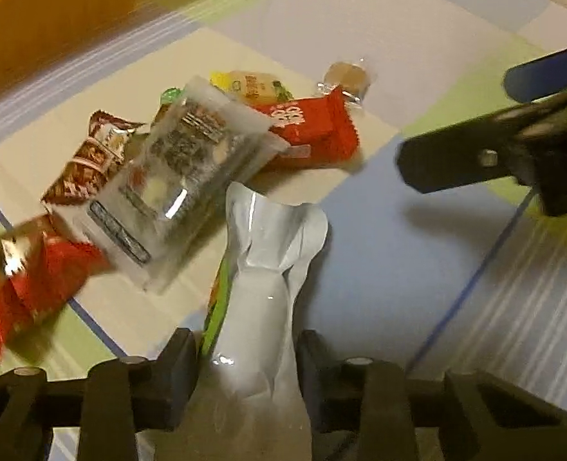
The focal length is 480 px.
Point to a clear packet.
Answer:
(184, 163)

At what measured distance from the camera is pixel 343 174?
225 millimetres

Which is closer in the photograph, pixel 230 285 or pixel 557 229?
pixel 230 285

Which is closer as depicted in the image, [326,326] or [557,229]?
[326,326]

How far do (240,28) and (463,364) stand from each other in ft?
0.774

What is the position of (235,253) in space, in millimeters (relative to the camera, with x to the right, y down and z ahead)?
(-16, 8, 164)

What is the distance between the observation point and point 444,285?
19.5 centimetres

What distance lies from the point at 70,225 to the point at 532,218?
0.719 feet

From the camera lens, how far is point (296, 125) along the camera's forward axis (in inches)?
8.01

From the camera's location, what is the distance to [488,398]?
85 mm

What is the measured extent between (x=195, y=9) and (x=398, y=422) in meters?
0.300

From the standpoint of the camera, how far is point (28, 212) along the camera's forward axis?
20.0cm

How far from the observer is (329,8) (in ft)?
1.024

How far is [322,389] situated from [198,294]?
94 mm

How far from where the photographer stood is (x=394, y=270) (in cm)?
19.7

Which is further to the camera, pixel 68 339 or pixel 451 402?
pixel 68 339

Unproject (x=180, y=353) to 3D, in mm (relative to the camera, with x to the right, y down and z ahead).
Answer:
(-26, 31, 116)

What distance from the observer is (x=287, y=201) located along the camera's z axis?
213mm

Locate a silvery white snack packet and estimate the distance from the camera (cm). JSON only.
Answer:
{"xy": [268, 279], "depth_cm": 15.8}
